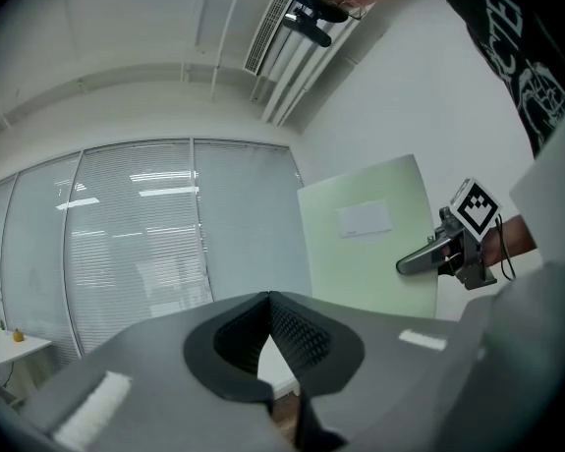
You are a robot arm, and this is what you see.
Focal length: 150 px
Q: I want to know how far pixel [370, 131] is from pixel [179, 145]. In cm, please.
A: About 176.1 cm apart.
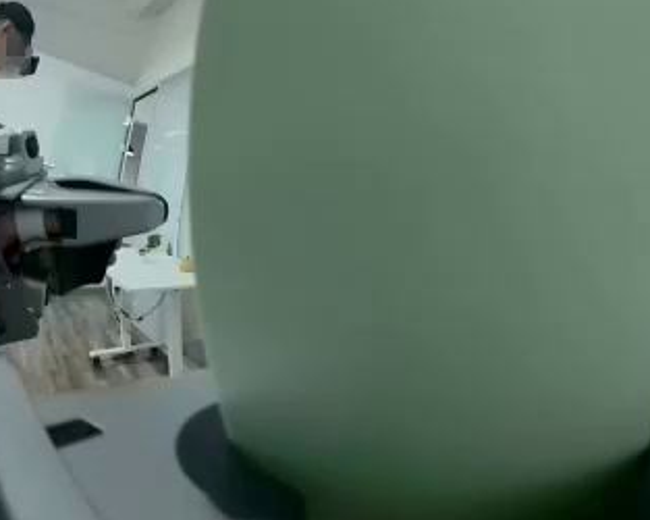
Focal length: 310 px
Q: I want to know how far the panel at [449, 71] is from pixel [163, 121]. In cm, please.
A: About 340.0 cm apart.
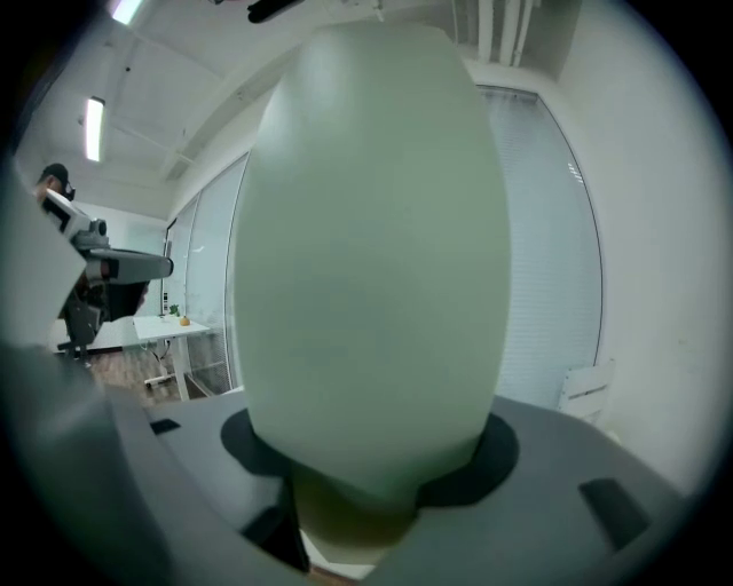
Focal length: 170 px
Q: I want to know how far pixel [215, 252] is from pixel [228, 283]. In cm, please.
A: About 38.7 cm apart.
